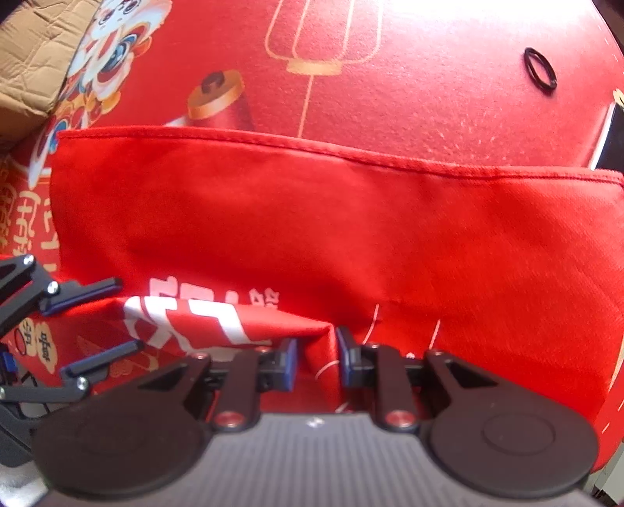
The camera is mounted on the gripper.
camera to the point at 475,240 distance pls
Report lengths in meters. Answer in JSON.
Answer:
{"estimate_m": 0.131}
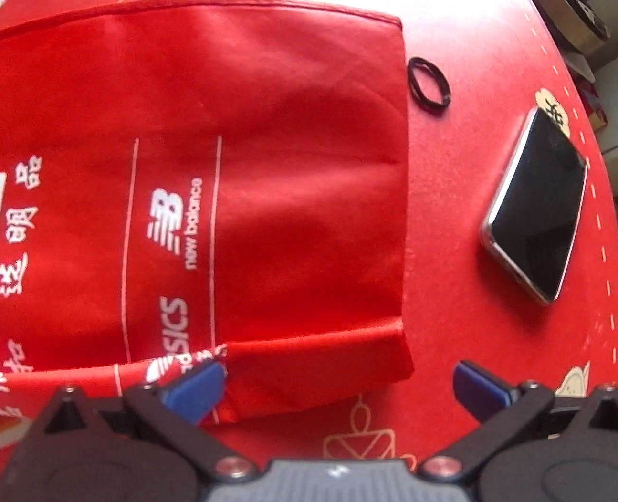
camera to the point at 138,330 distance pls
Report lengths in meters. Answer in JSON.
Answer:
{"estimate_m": 0.123}
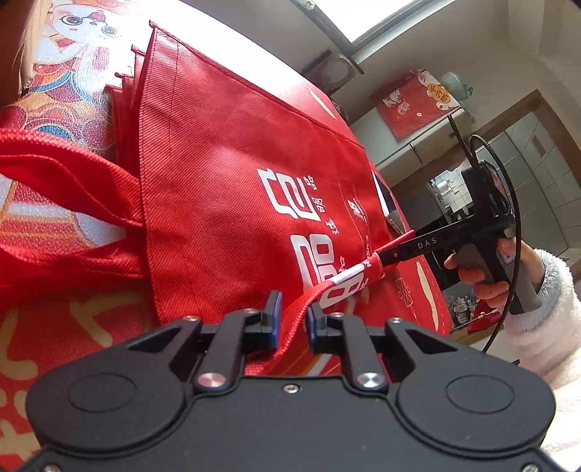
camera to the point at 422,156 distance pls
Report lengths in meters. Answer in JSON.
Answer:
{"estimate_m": 1.851}
